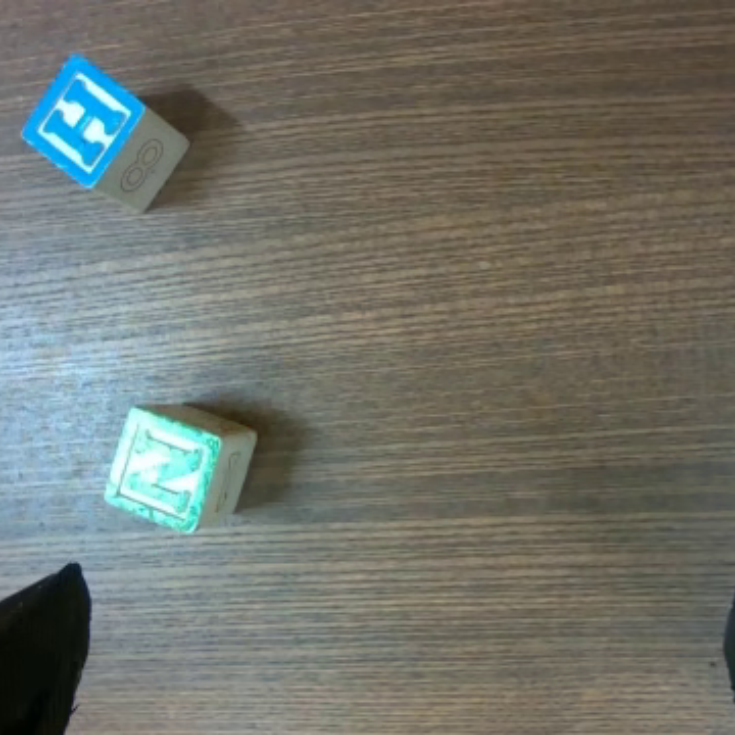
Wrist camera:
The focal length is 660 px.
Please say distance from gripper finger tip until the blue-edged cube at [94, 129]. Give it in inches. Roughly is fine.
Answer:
7
